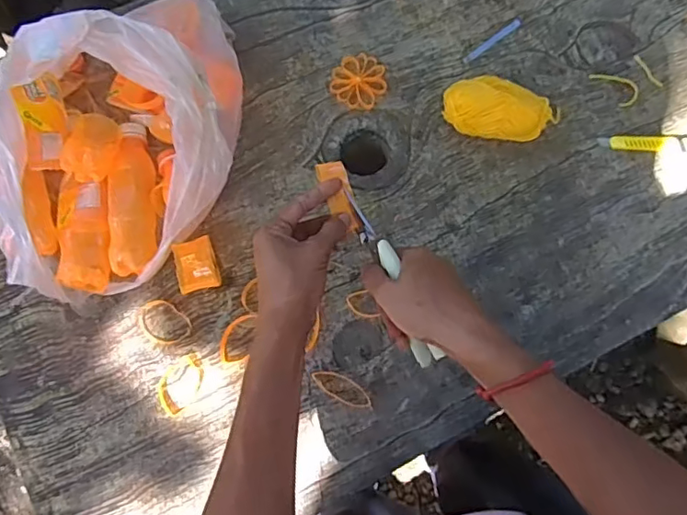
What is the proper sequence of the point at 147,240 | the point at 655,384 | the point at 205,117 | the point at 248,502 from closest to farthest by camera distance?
the point at 248,502
the point at 205,117
the point at 147,240
the point at 655,384

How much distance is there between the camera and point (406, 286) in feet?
1.369

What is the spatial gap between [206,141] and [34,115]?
0.591 feet

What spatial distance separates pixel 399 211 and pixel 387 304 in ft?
0.720

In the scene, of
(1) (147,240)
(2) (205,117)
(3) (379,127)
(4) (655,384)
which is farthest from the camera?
(4) (655,384)

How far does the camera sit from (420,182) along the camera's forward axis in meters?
0.633

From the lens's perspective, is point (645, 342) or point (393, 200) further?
point (645, 342)

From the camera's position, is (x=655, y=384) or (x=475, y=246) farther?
(x=655, y=384)

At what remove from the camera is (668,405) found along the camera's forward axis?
1319 mm

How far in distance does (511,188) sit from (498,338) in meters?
0.289

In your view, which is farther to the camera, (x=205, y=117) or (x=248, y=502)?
(x=205, y=117)

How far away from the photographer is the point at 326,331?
59.5cm

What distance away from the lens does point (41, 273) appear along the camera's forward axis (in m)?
0.514

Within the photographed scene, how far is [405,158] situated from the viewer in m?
0.638

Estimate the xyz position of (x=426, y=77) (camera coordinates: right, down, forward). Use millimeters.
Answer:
(97, -214, 654)

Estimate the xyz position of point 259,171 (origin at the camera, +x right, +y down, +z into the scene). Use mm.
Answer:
(-96, -99, 625)

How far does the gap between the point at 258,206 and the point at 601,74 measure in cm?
43.2

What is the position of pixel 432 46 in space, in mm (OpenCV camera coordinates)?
(107, -255, 663)

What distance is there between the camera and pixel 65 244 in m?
0.569

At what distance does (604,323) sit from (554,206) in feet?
0.447

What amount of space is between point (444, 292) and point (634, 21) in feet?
1.623

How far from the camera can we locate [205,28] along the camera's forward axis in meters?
0.601

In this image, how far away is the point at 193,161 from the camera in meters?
0.517
